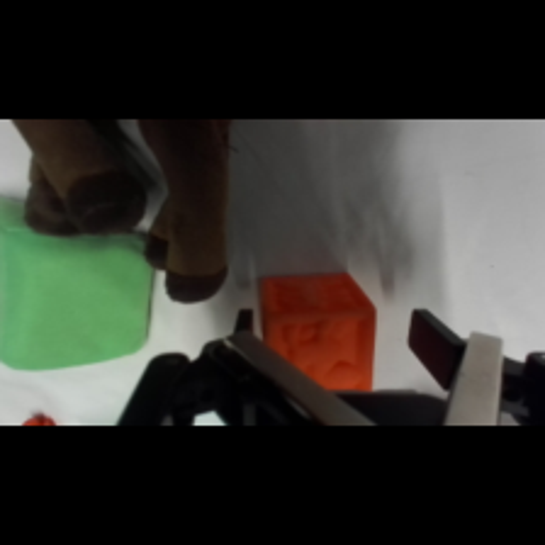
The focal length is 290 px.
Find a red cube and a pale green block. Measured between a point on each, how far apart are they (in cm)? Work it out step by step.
Red cube: pixel (319, 329), depth ≈ 13.9 cm
Pale green block: pixel (74, 298), depth ≈ 14.6 cm
Gap across the image ≈ 12.1 cm
Depth gap = 14.6 - 13.9 = 0.7 cm
Distance = sqrt(gap across the image^2 + depth gap^2) = sqrt(12.1^2 + 0.7^2) = 12.1 cm
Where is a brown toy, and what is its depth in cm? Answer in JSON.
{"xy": [183, 195], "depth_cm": 11.5}
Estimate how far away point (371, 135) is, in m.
0.16
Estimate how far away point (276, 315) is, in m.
0.14
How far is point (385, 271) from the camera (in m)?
0.18
